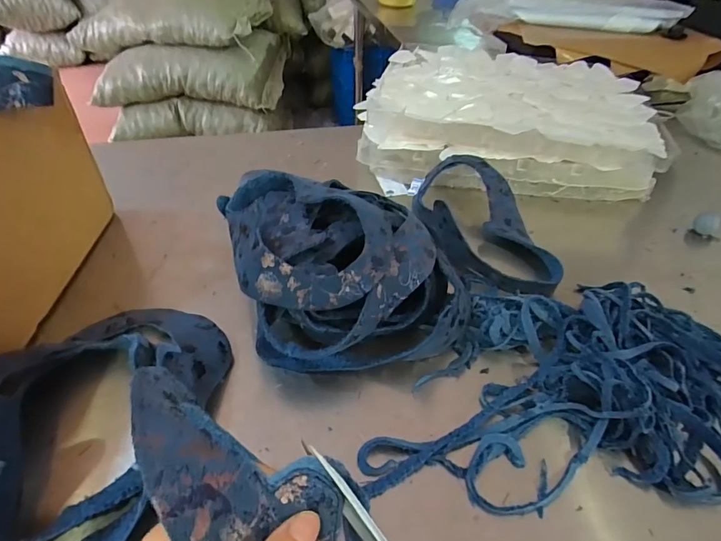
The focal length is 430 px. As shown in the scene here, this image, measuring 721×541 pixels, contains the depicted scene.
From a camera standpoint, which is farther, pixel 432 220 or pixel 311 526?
pixel 432 220

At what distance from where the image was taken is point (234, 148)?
821mm

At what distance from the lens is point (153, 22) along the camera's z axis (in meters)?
2.153

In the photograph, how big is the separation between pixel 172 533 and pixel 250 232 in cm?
30.3

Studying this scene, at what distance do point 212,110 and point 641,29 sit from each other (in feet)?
6.629

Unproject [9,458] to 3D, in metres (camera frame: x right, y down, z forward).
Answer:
(-0.280, 0.150, 0.350)

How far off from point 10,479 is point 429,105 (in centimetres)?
68.6

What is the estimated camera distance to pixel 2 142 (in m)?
0.414

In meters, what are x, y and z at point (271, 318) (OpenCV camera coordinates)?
(-0.086, 0.046, 0.423)

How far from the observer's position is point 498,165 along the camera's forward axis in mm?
686

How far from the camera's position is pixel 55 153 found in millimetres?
490

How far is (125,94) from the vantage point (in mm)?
2289

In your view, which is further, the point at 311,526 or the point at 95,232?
the point at 95,232

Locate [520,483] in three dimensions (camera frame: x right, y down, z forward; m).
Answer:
(0.130, 0.173, 0.350)

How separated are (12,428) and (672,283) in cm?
73.3

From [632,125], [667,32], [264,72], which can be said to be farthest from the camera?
[264,72]

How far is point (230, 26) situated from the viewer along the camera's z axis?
206.7 centimetres

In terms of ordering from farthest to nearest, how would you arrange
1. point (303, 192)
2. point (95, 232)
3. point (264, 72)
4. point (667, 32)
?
point (264, 72), point (667, 32), point (95, 232), point (303, 192)

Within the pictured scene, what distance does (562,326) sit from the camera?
17.56 inches

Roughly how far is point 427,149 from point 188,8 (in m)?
2.030

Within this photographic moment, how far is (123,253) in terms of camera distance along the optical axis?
574 mm

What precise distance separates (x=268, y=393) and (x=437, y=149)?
0.469 metres

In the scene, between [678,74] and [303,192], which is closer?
[303,192]
